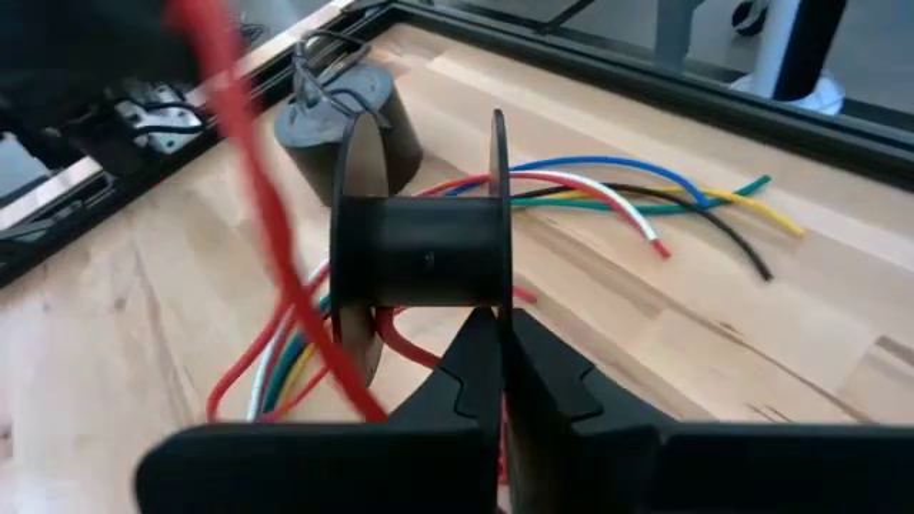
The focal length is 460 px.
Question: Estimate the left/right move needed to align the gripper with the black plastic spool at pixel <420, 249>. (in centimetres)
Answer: With respect to the gripper tips, the lateral displacement of the black plastic spool at pixel <420, 249> is 1.9 centimetres to the left.

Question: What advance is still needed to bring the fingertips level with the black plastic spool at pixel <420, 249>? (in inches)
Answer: The fingertips would draw level with the black plastic spool at pixel <420, 249> after a forward move of 0.6 inches.

